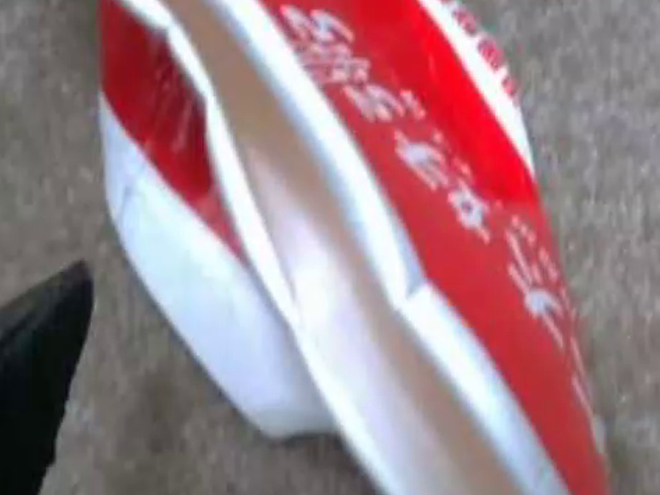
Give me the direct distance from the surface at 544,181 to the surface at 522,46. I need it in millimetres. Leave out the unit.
31
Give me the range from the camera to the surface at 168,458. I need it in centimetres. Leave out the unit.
15.2
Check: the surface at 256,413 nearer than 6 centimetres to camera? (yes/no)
no
